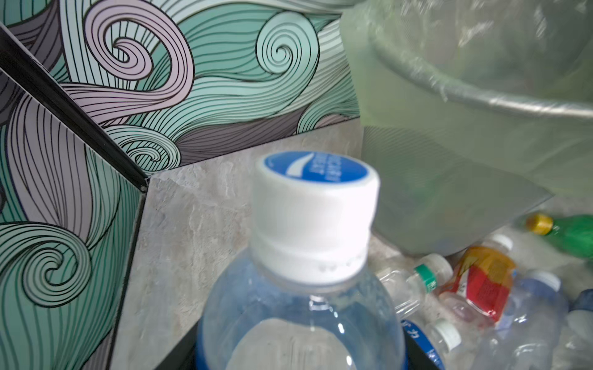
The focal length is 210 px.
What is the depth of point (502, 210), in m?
0.216
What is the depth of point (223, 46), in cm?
40.8
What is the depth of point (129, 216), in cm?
49.5
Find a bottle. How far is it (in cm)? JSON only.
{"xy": [474, 293], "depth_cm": 26.4}
